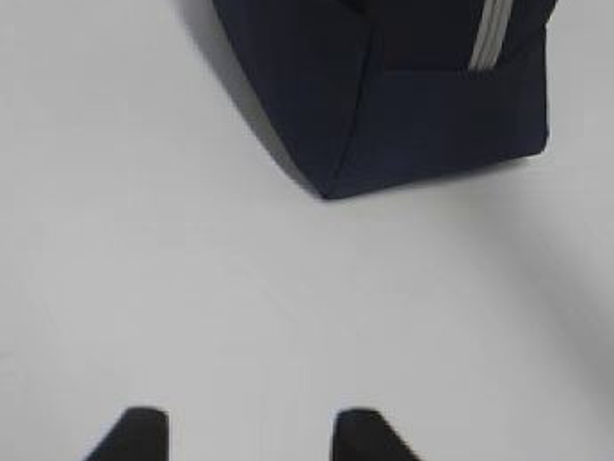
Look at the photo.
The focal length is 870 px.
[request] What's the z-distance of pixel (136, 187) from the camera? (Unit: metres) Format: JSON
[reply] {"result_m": 0.495}
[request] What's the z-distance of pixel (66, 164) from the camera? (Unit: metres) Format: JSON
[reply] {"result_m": 0.501}
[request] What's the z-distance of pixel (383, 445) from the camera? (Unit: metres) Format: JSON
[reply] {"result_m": 0.107}
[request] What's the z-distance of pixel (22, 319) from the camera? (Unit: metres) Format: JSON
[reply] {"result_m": 0.426}
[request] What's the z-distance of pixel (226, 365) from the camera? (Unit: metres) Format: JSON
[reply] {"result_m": 0.422}
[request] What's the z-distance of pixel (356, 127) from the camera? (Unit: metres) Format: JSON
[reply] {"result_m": 0.472}
